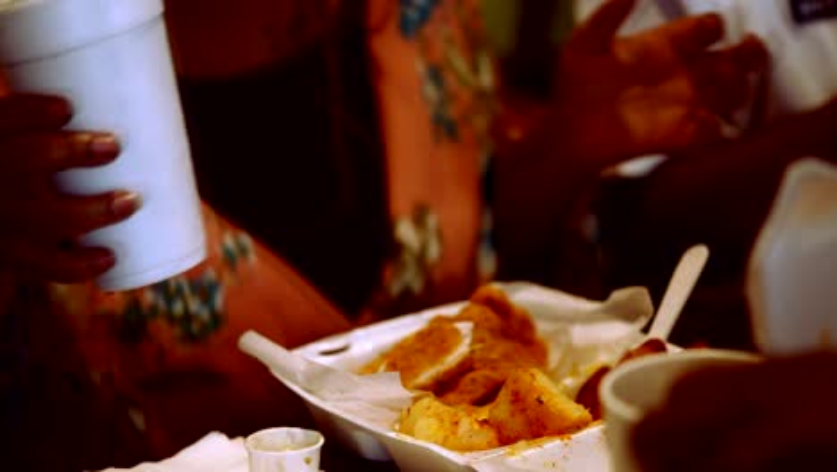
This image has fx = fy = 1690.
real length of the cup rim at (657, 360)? 3.3 inches
